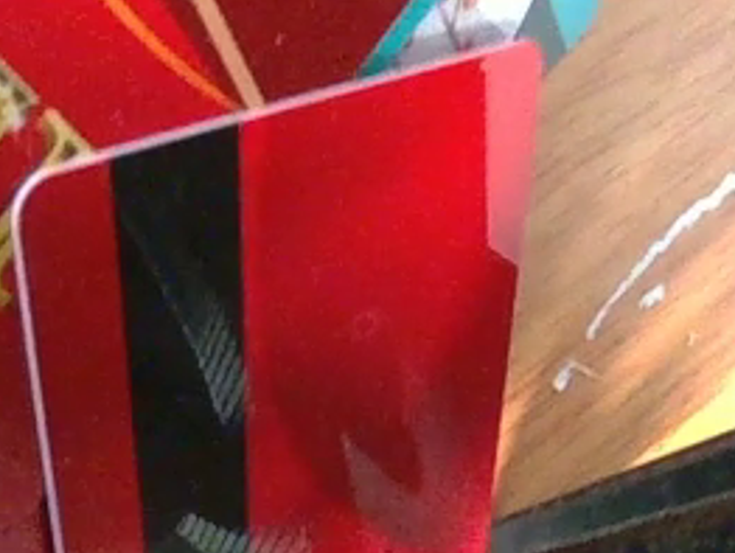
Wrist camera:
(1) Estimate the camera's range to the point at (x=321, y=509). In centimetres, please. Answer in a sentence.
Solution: The point at (x=321, y=509) appears at a camera distance of 10.1 centimeters.
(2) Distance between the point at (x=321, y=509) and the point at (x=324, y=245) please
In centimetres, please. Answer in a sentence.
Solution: distance from the point at (x=321, y=509) to the point at (x=324, y=245) is roughly 2.7 centimeters
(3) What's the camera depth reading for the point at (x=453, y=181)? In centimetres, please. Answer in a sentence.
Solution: The camera's distance to the point at (x=453, y=181) comes out to 9.9 centimeters.
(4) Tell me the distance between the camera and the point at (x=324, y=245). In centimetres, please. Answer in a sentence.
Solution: The picture puts the point at (x=324, y=245) at a depth of 8.9 centimeters.
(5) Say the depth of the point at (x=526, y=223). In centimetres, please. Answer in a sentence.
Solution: The camera's distance to the point at (x=526, y=223) comes out to 11.4 centimeters.
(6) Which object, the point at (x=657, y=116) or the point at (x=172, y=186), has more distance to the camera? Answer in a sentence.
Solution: Between the point at (x=657, y=116) and the point at (x=172, y=186), the one lying at greater depth is the point at (x=657, y=116).
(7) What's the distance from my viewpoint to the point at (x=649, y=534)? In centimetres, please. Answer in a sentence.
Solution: The z-distance from the camera to the point at (x=649, y=534) is 8.9 centimeters.
